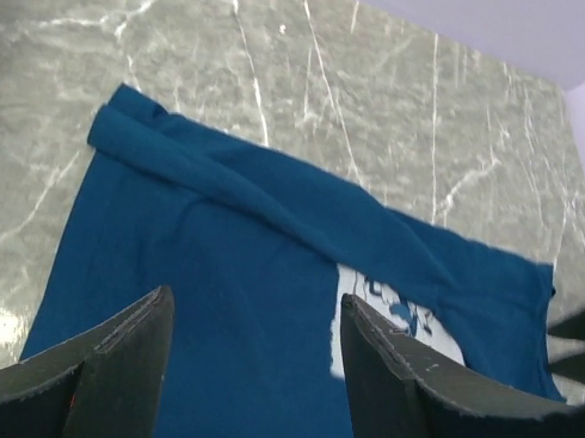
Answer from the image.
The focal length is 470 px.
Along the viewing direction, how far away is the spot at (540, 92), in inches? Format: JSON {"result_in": 32.9}
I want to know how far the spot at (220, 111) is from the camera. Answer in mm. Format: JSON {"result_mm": 464}
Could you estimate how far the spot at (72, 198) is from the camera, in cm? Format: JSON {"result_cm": 36.1}
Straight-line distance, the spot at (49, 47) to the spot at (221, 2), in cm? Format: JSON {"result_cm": 19.4}
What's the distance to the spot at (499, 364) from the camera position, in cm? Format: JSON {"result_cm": 55.1}
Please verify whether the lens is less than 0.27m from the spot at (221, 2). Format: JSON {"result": false}
